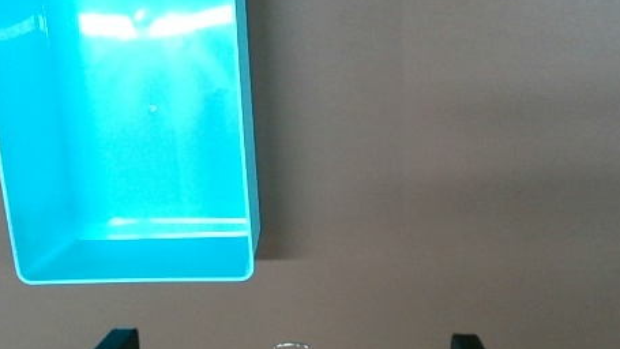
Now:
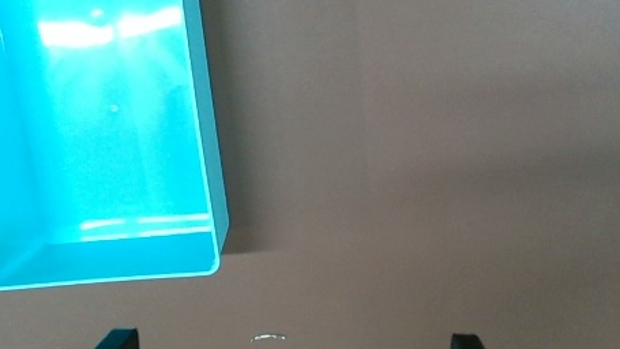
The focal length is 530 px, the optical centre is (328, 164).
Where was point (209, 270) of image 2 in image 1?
[243, 276]
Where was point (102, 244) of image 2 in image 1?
[133, 243]
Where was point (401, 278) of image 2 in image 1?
[428, 294]
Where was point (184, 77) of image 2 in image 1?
[227, 81]
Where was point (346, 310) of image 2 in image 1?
[372, 322]
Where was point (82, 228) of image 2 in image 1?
[114, 225]
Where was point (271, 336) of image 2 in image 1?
[294, 344]
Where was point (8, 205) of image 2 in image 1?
[44, 198]
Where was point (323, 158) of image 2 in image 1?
[359, 169]
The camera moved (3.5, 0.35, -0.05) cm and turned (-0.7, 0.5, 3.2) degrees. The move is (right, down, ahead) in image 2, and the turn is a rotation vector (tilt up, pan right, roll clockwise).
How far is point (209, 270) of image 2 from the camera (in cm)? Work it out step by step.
Same point in image 1: (243, 276)
Lens distortion: small
Without the rotation = (243, 276) rotated by (0.7, -0.5, -3.2) degrees = (245, 274)
Parallax in x = 245 − 209 = 36 px
Pixels from centre = 245 − 328 = -83 px
Depth = (focal length × move right − pixels from centre × move ahead) ÷ parallax = (530 × 3.5 − (-83) × (-0.05)) ÷ 36 = (1855 − 4.15) ÷ 36 = 1850.85 ÷ 36 = 51.4 cm
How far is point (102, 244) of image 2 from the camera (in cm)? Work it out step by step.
Same point in image 1: (133, 243)
Lens distortion: small
Without the rotation = (133, 243) rotated by (0.7, -0.5, -3.2) degrees = (133, 248)
Parallax in x = 133 − 102 = 31 px
Pixels from centre = 133 − 328 = -195 px
Depth = (focal length × move right − pixels from centre × move ahead) ÷ parallax = (530 × 3.5 − (-195) × (-0.05)) ÷ 31 = (1855 − 9.75) ÷ 31 = 1845.25 ÷ 31 = 59.5 cm
